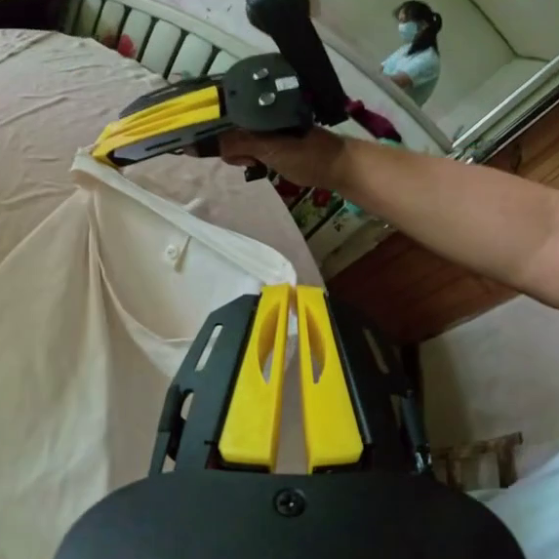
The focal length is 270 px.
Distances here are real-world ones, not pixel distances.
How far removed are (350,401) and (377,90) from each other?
3.014 ft

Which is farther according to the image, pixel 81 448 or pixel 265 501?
pixel 81 448

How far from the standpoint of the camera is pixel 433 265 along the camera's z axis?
1.18 m

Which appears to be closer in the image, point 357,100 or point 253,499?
point 253,499

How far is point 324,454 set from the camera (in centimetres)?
6.0

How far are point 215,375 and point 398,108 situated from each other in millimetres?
927

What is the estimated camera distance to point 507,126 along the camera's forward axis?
605mm

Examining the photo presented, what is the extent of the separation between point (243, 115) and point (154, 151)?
6.4 cm

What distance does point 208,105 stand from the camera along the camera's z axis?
0.16 metres

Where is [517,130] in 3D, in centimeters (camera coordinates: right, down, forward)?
(75.8, -49.6, 59.9)

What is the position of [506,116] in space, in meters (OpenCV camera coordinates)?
(0.714, -0.533, 0.596)

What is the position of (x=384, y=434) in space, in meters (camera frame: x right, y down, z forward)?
(0.028, 0.041, 0.062)

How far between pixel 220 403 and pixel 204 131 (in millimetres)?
161

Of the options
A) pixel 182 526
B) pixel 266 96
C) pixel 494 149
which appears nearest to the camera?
pixel 182 526

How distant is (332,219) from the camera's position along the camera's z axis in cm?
99.2

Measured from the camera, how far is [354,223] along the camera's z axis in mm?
974

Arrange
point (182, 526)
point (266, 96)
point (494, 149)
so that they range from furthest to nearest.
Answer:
1. point (494, 149)
2. point (266, 96)
3. point (182, 526)

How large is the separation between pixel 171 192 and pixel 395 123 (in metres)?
0.74

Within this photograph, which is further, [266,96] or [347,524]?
[266,96]

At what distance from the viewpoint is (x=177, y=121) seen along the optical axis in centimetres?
16.1

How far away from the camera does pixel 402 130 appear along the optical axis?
75.8 cm

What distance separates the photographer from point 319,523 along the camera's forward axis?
39mm

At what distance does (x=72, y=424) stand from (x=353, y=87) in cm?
98.4
